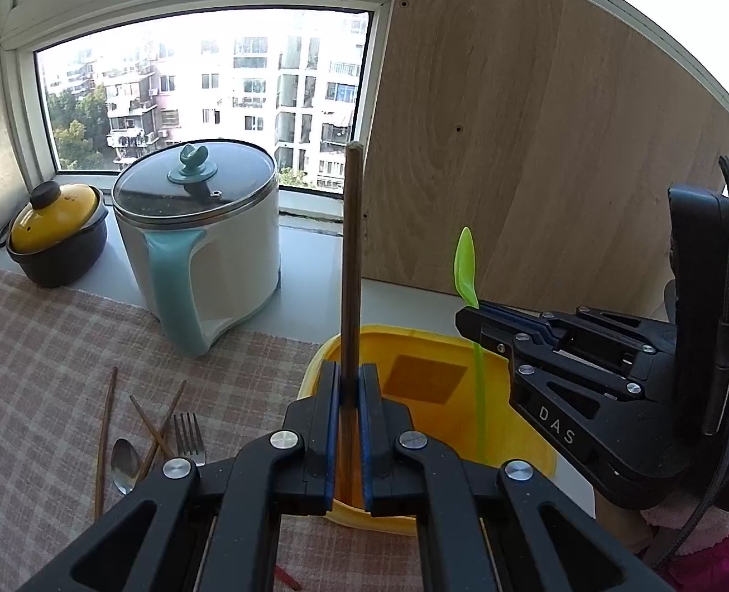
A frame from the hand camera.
The spot at pixel (301,425) sits 9 cm from the camera.
The spot at pixel (149,121) sits 43 cm from the camera.
The spot at pixel (182,370) sits 30 cm from the camera.
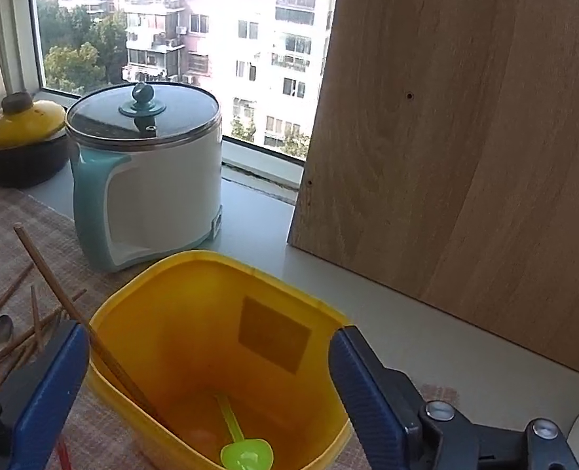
The spot at pixel (266,19) sits 49 cm from the camera.
The spot at pixel (369,154) sits 40 cm from the camera.
The spot at pixel (269,216) sits 53 cm from the camera.
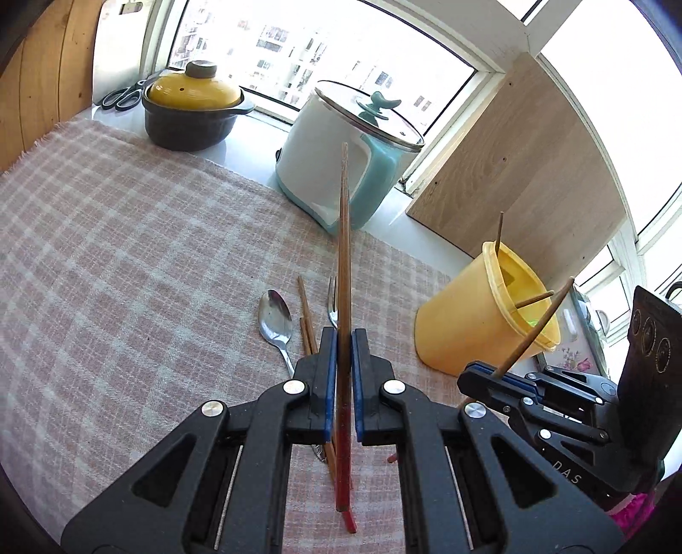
The spot at pixel (438,233) sits 51 cm from the camera.
The spot at pixel (377,427) sits 7 cm from the camera.
The spot at pixel (332,233) sits 32 cm from the camera.
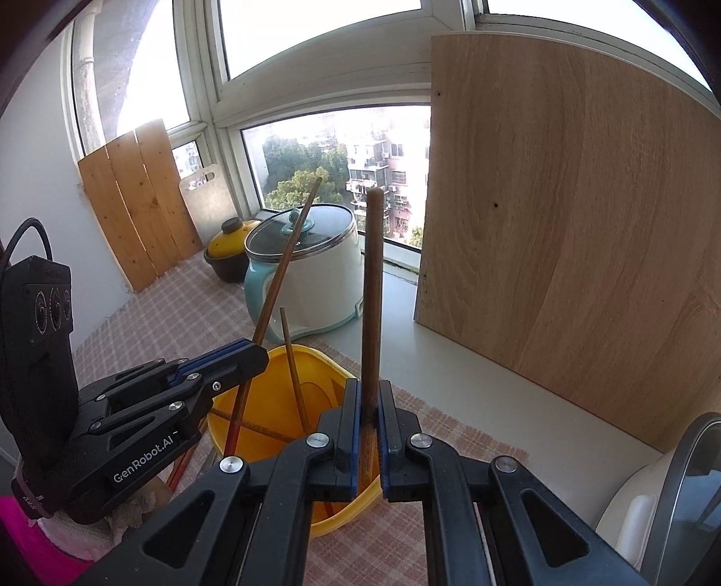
The spot at pixel (147,248) sits 60 cm from the camera.
The spot at pixel (324,548) sits 21 cm from the camera.
The spot at pixel (146,297) sits 59 cm from the camera.
